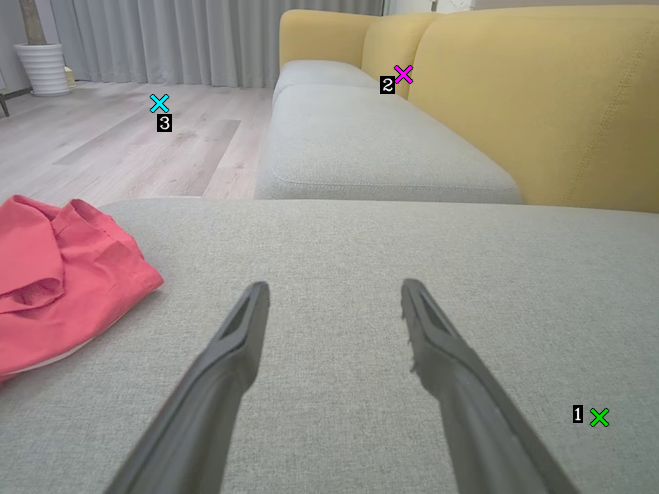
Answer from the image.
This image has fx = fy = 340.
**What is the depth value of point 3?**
Maybe 2.65 m.

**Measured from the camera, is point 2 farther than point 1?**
Yes

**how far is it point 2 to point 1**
My estimate is 1.70 m.

